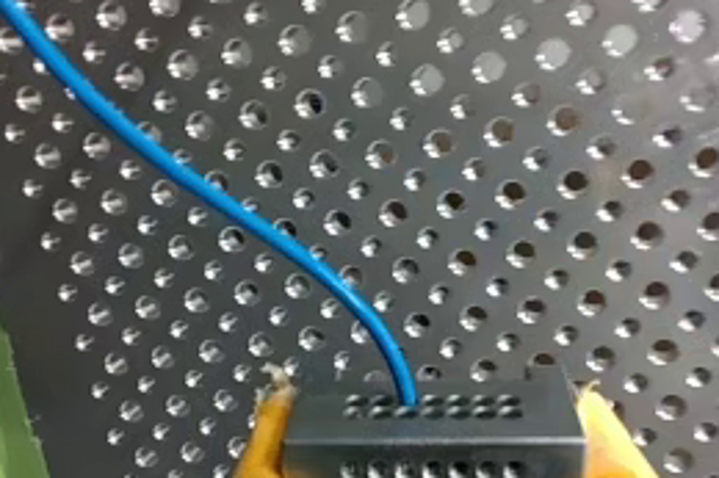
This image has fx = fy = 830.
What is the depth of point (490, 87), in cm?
26.0
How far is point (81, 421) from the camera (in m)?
0.330
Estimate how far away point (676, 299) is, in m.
0.270
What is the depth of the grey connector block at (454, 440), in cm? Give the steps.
True span ≈ 4.0 cm
Endpoints: (285, 449), (580, 434)
Apparent span = √((580 - 285)² + (449 - 434)²) = 295 px
Depth = focal length × true span / apparent span = 830 × 4.0 / 295 = 11.3 cm
